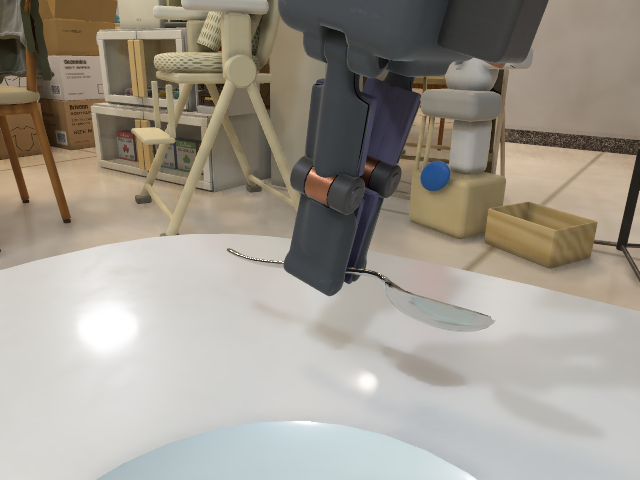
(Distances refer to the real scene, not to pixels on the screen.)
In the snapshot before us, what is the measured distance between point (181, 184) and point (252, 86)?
91.2 centimetres

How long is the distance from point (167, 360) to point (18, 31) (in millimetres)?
1888

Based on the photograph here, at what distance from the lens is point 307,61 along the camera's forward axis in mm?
2157

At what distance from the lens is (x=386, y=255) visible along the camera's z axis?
40.3 cm

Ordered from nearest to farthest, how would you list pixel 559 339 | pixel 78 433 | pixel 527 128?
pixel 78 433 → pixel 559 339 → pixel 527 128

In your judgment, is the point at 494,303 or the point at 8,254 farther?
the point at 8,254

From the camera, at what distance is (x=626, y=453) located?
0.203 metres

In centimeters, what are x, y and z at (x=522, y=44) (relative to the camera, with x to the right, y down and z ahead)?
(6.4, -6.1, 16.2)

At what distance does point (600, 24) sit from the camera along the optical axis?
10.947 feet

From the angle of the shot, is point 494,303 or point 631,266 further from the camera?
point 631,266

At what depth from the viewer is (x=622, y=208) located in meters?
2.159

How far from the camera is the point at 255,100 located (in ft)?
5.425

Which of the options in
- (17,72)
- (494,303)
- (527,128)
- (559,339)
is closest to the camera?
(559,339)

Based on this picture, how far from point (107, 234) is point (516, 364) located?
5.553 feet

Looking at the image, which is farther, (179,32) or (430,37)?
(179,32)

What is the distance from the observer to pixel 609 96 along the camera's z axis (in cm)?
341.3

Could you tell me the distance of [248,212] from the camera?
2.014m

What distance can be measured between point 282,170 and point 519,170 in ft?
5.477

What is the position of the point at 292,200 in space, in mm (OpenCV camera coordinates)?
(-98, -140, 1828)

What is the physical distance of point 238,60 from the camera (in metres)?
1.587

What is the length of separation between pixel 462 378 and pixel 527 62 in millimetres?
1594

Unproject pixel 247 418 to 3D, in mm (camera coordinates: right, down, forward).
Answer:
(-31, 76, 219)

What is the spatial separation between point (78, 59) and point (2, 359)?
3386mm
